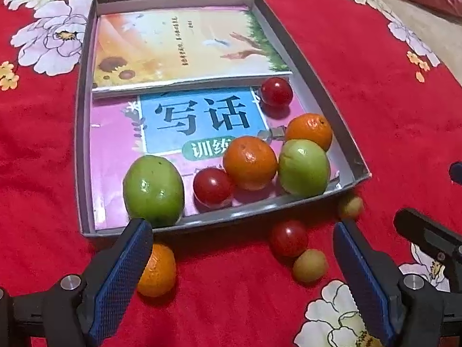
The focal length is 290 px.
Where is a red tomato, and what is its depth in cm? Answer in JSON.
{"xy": [213, 187], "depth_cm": 20.4}
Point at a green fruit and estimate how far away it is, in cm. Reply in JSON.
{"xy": [152, 183], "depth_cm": 17.9}
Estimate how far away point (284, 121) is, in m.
0.286
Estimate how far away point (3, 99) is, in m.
0.216
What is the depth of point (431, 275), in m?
0.214
